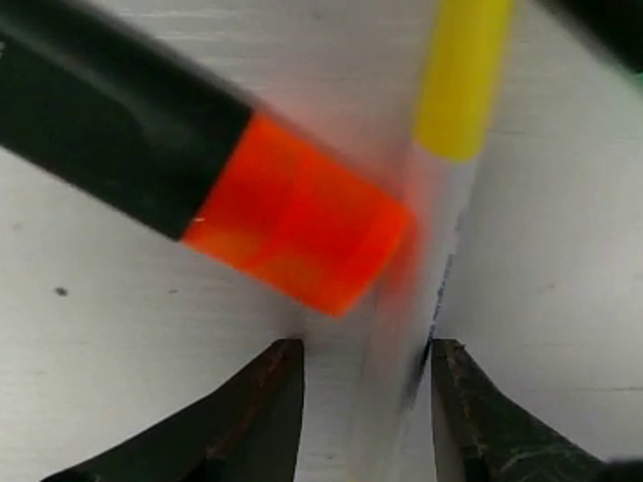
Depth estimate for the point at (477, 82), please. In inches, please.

4.5 inches

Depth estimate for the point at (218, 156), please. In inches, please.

4.4 inches

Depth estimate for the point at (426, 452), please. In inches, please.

6.6 inches

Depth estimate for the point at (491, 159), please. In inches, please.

5.0 inches

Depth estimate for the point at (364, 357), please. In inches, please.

6.0 inches

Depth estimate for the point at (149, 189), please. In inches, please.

4.5 inches

